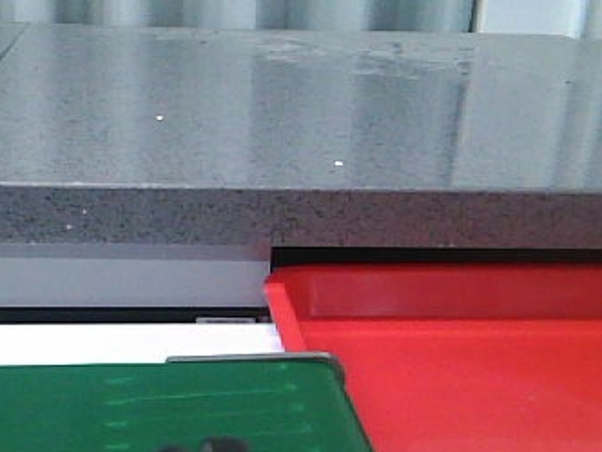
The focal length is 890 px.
1. In this picture, how far from the camera is the surface at (x=44, y=409)? Measure in cm.
33.9
2. how far away is the surface at (x=276, y=302) from the camera in this shot
Measure in cm.
54.1
3. How far is the surface at (x=46, y=191) from me, looking through this camera? Measure in cm.
50.9
